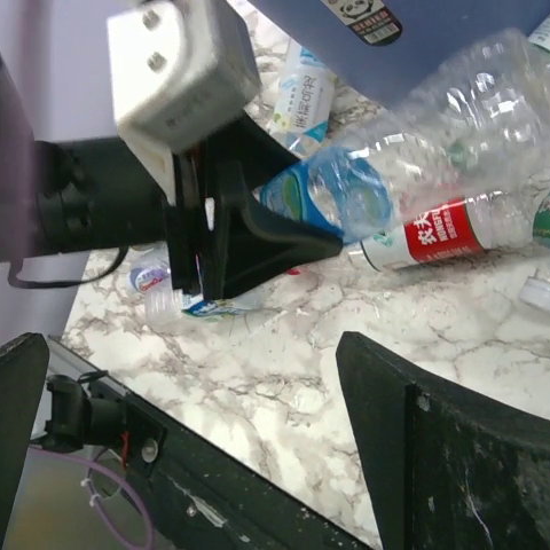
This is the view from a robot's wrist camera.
1. If the loose white cap at column 544, row 292 were pushed sideways toward the image's middle, would it go left or right?
left
2. Suppose this picture is shown in an ordinary, unmirrored preview. Does the loose white cap at column 544, row 292 appear on the right or left side of the held bottle at column 433, row 132?
right
3. Which side edge of the image, right or left, would the held bottle at column 433, row 132 reach if pushed sideways along the longest route out?
left
